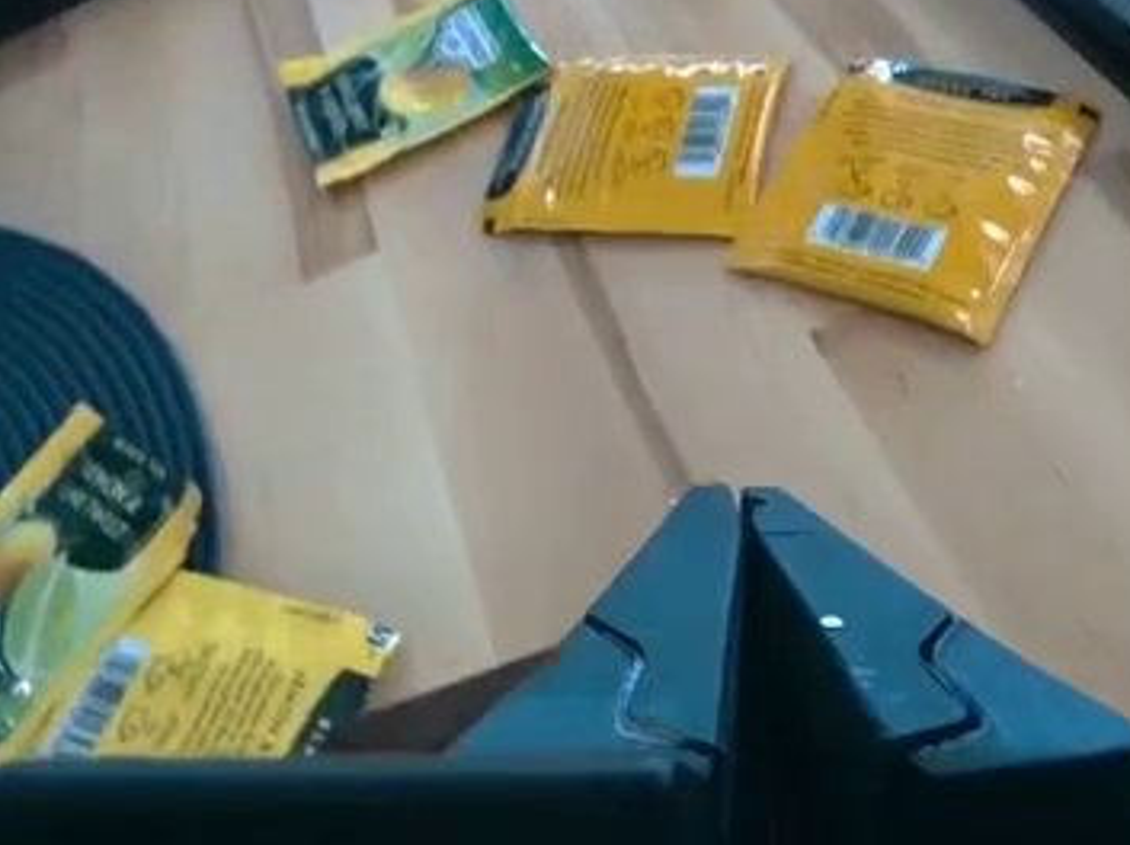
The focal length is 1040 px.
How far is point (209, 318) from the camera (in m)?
0.28
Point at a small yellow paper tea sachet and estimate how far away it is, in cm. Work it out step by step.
Pixel: (388, 94)
Edge pixels: (299, 129), (526, 33)
Size in pixels = sqrt((526 - 299)^2 + (129 - 33)^2) = 246 px
True size ≈ 7.5 cm
Depth = focal length * true size / size in pixels = 1040 * 7.5 / 246 = 31.7 cm
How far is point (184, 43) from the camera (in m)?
0.37
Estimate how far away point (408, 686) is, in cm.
20.8
